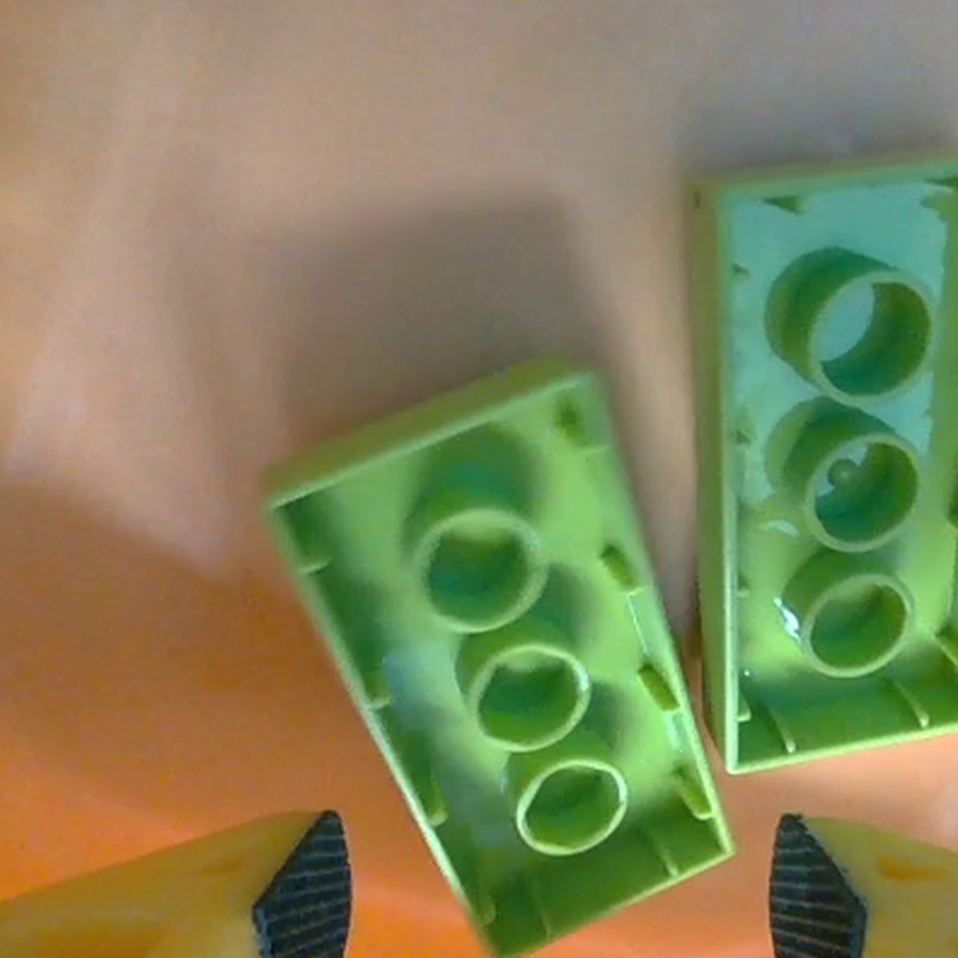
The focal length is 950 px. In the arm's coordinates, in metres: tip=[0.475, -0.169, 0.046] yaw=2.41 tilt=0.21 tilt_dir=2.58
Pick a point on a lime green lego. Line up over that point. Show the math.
Lime green lego: at (867, 293)
Where the gripper would land: (538, 783)
Error right in the image ~ 0.035 m
Error up in the image ~ 0.051 m
Image right, in the arm's axes = (cos(yaw), sin(yaw)) = (cos(2.41), sin(2.41)) = (-0.744, 0.668)
Image up, in the arm's axes = (-sin(yaw), cos(yaw)) = (-0.668, -0.744)
Move = error right * image right + error up * image up = 0.035 * (-0.744, 0.668) + 0.051 * (-0.668, -0.744) = (-0.060, -0.015) m
New position = tip + move = (0.475, -0.169) + (-0.060, -0.015) = (0.415, -0.184) m
Distance to move = sqrt((-0.060)**2 + (-0.015)**2) = 0.062 m
Lined up before moving (within 0.02 m)? 0.062 >= 0.02, so no
